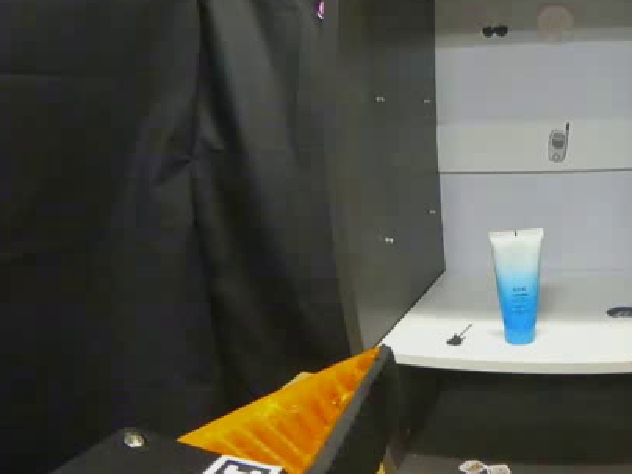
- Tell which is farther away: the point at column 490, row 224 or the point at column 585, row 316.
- Depth comparison of the point at column 490, row 224 and the point at column 585, row 316: the farther is the point at column 490, row 224.
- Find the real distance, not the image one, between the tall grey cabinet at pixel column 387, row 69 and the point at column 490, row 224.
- The actual distance between the tall grey cabinet at pixel column 387, row 69 and the point at column 490, row 224 is close to 296 mm.
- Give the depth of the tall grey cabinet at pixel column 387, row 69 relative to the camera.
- Relative to the camera, the tall grey cabinet at pixel column 387, row 69 sits at a depth of 518 mm.
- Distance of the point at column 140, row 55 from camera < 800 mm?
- no
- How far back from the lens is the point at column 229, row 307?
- The z-distance from the camera to the point at column 229, row 307 is 1220 mm.
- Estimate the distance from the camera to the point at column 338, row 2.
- The photo places the point at column 338, row 2 at a depth of 408 mm.
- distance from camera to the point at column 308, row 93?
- The camera depth at the point at column 308, row 93 is 1140 mm.
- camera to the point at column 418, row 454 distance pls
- The estimated depth of the point at column 418, row 454 from the camera is 565 mm.
